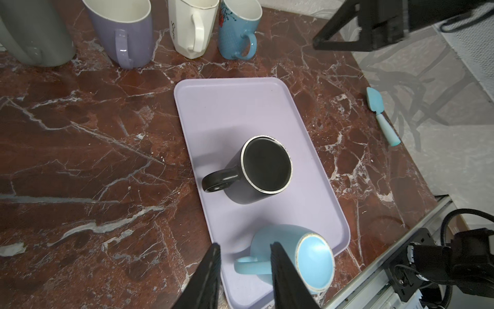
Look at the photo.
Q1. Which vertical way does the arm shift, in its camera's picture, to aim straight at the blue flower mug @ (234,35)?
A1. up

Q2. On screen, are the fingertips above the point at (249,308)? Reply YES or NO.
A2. YES

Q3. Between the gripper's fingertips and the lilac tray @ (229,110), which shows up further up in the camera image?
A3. the lilac tray @ (229,110)

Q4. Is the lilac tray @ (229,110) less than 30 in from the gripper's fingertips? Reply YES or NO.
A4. YES

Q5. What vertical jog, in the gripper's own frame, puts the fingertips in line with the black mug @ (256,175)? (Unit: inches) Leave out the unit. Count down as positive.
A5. 1.5

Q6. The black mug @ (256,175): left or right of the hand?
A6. right

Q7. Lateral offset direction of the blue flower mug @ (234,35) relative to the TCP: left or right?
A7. left

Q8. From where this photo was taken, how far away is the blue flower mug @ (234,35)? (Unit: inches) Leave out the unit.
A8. 13.7

